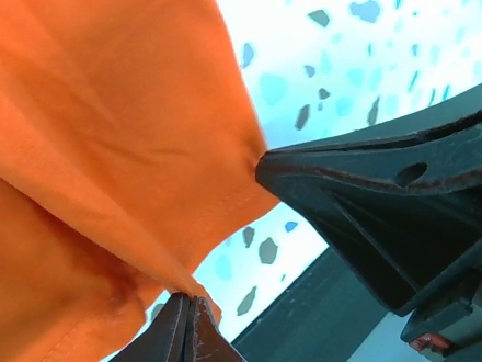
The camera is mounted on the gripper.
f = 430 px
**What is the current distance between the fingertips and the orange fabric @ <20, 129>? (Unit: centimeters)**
7.7cm.

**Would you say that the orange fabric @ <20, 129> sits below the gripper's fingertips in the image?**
No.

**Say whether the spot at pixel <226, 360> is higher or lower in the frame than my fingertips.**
Lower.

